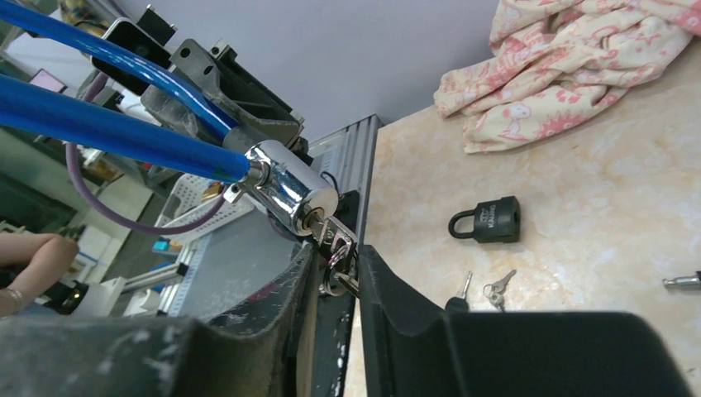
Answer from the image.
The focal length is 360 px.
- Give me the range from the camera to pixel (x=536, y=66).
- 48.2 cm.
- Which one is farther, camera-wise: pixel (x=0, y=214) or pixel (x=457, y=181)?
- Pixel (x=0, y=214).
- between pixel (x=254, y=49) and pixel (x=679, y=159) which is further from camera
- Pixel (x=254, y=49).
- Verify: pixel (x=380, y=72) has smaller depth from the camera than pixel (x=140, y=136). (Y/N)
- N.
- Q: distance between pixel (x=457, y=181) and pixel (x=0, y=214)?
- 454.1 cm.
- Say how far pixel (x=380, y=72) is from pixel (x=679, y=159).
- 47.9 cm.
